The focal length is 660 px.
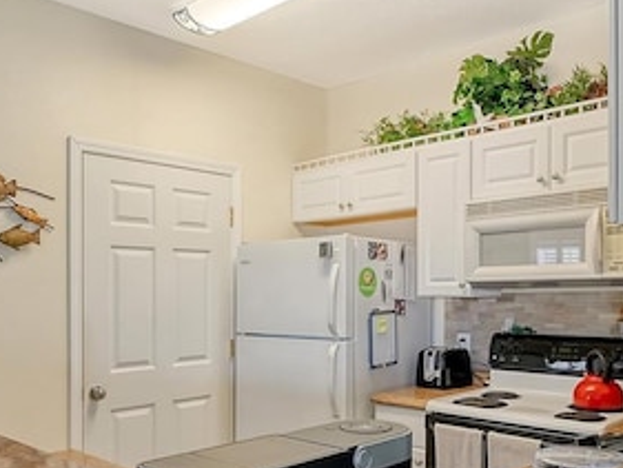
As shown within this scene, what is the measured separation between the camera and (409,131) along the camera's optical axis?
11.1 ft

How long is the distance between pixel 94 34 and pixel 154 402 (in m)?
1.68

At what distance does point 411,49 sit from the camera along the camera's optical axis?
11.5 feet

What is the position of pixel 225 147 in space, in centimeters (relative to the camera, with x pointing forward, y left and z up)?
(347, 45, 44)

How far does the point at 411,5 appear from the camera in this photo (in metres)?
2.97

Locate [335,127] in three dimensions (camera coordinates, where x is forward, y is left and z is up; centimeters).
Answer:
(406, -14, 63)

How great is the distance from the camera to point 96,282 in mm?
2871

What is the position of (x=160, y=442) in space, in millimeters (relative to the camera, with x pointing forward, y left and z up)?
(3009, 704, -975)

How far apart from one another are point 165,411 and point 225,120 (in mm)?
1499

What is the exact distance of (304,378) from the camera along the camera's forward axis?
299 centimetres

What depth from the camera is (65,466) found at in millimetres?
685

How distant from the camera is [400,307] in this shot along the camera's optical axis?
3.25 metres

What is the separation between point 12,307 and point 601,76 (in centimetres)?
261

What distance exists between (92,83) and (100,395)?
1372 millimetres

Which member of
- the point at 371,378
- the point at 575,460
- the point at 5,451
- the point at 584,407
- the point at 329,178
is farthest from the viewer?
the point at 329,178

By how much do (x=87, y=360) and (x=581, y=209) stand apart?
2135mm

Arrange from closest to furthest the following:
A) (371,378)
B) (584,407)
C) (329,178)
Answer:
(584,407) < (371,378) < (329,178)

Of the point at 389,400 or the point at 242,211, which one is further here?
the point at 242,211

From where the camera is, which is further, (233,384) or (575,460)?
(233,384)

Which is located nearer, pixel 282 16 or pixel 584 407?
pixel 584 407

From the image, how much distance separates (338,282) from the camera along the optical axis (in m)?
2.93

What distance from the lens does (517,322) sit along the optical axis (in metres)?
3.22

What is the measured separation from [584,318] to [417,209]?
90cm
